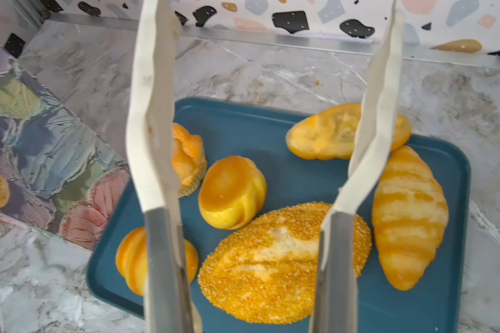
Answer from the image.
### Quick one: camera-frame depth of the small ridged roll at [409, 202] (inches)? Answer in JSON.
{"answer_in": 11.5}

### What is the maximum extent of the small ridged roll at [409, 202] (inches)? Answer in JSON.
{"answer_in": 4.6}

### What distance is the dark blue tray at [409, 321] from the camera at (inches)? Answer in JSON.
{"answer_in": 11.7}

